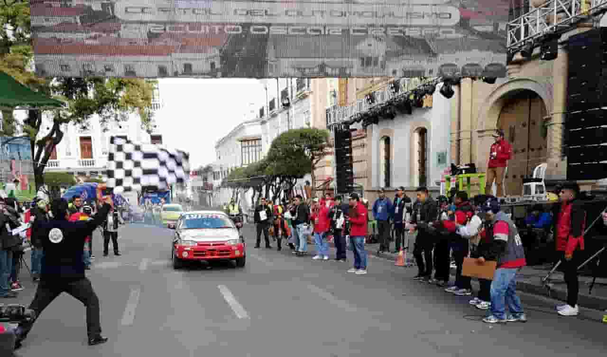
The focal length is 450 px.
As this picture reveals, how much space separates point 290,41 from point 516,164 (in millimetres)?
9716

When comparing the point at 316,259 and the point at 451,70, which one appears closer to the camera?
the point at 451,70

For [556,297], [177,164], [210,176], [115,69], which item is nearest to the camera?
[177,164]

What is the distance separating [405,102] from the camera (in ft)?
63.7

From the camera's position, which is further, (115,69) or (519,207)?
(519,207)

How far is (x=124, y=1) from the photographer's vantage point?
29.1ft

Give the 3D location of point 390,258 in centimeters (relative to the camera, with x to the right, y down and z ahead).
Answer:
(248, 228, 1281)

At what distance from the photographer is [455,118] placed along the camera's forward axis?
17.2 meters

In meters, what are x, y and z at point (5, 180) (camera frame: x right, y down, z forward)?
(-9.54, 0.05, 14.38)

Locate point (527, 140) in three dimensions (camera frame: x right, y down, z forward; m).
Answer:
(7.34, -1.25, 14.75)

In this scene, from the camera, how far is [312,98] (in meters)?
34.2

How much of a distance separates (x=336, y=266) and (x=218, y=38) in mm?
6126

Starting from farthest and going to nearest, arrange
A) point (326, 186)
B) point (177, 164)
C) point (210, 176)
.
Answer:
point (210, 176) > point (326, 186) > point (177, 164)

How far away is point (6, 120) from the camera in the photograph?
15461 mm

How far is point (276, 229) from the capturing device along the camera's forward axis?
15.9m

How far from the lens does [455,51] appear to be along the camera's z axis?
10102 millimetres

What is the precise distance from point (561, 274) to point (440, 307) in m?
3.58

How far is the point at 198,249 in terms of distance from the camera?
34.1 feet

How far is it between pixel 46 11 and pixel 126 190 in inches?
221

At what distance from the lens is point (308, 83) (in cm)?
3456

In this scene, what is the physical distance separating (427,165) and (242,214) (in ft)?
42.9

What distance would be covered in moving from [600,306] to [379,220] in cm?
704

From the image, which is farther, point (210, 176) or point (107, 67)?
point (210, 176)
